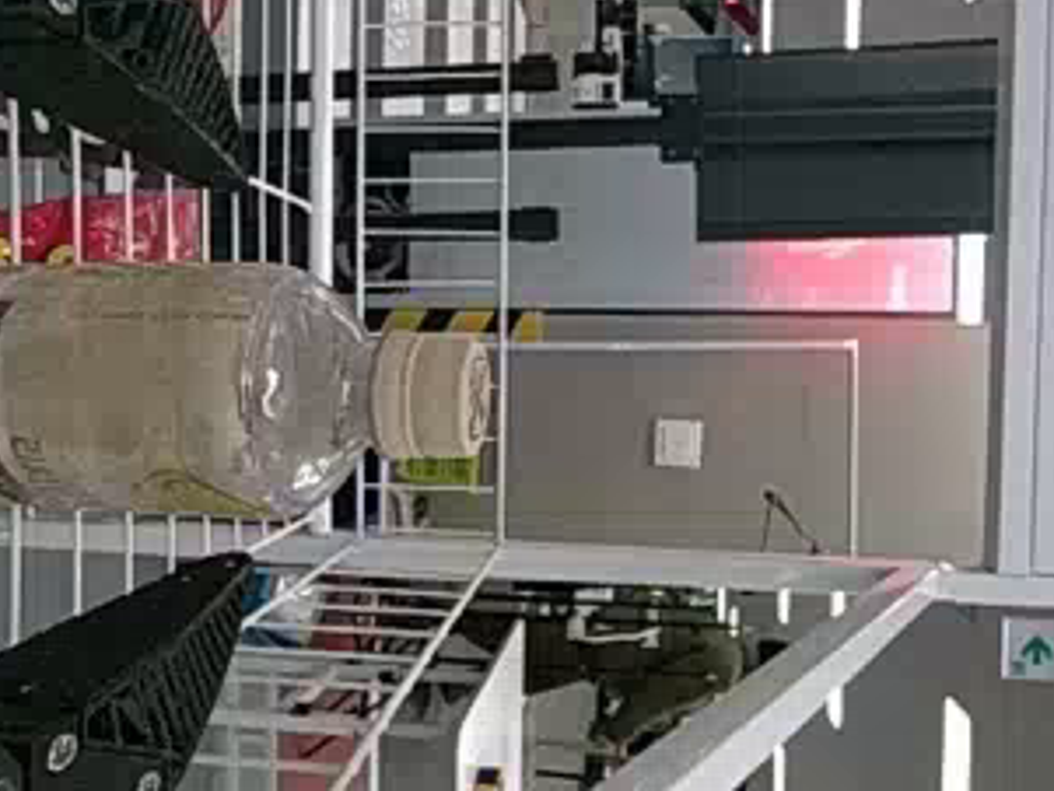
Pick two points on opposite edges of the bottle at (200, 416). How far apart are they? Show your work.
Real size ≈ 5.8 cm
Edge pixels: (197, 511), (205, 262)
Size in the image = √((205 - 197)² + (511 - 262)²) = 249 px
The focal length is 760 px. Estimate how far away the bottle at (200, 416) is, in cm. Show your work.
Depth = focal length × real size / size in the image = 760 × 5.8 / 249 = 17.7 cm
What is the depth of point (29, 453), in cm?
16.8
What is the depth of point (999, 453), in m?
0.362
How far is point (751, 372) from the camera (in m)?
1.985
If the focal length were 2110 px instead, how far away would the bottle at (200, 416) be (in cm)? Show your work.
Depth = focal length × real size / size in the image = 2110 × 5.8 / 249 = 49.1 cm
